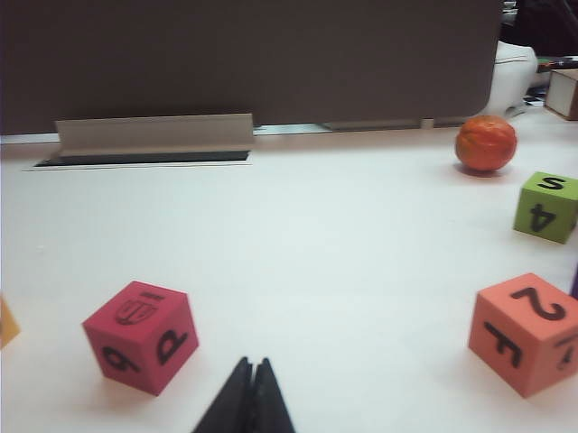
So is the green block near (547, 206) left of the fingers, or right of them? Right.
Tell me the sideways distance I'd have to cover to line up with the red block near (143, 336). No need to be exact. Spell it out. Left four inches.
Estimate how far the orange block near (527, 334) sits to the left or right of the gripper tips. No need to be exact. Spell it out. Right six inches.
